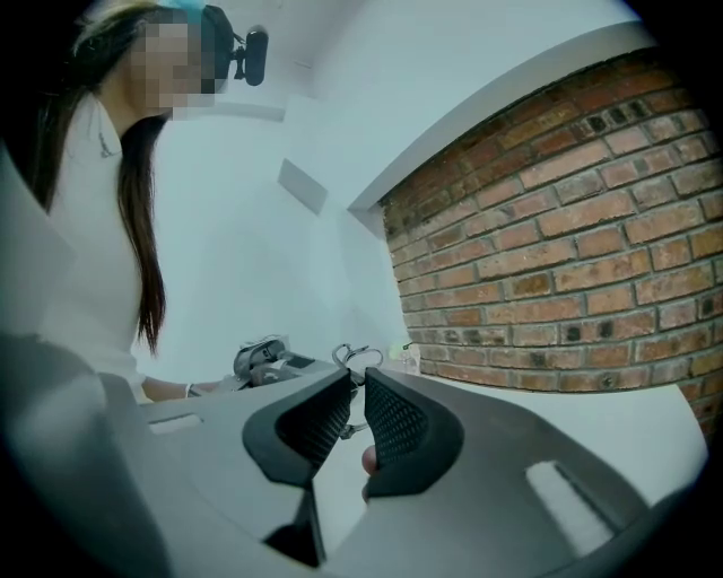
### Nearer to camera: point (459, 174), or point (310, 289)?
Point (459, 174)

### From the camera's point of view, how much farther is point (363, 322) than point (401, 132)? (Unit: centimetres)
23.4 centimeters

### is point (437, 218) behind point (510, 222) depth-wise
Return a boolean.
True

